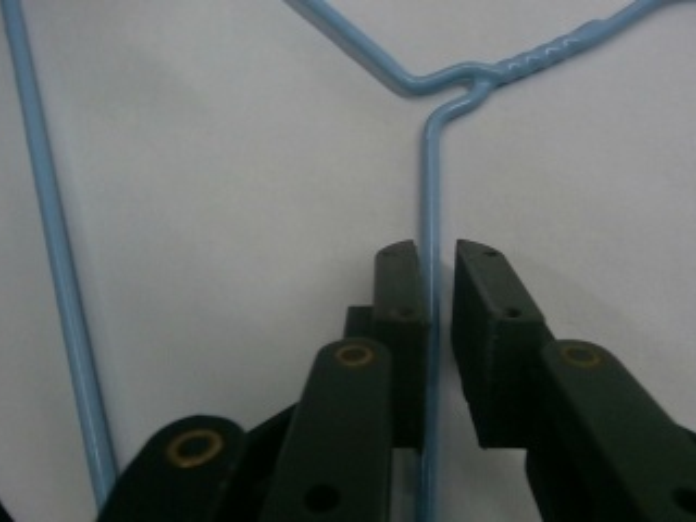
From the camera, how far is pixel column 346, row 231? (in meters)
Around 0.121 m.
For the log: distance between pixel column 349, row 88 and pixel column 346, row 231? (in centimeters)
Somewhere around 4.2 cm.
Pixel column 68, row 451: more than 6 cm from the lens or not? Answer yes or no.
Yes
